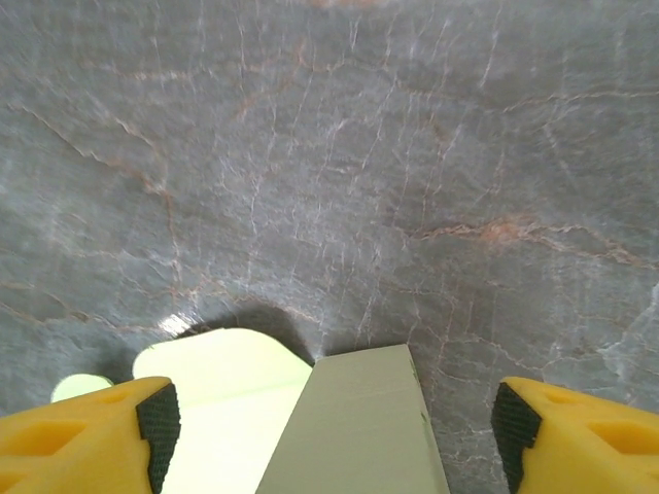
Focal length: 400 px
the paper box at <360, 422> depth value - 11.0 cm.
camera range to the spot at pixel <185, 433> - 19.7 cm.
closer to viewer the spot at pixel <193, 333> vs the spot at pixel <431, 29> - The spot at pixel <431, 29>.
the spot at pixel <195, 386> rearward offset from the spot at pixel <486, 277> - 2.7 cm.
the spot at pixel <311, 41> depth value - 17.4 cm.
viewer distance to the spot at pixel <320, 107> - 17.5 cm.
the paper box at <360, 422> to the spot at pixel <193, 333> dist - 11.4 cm.
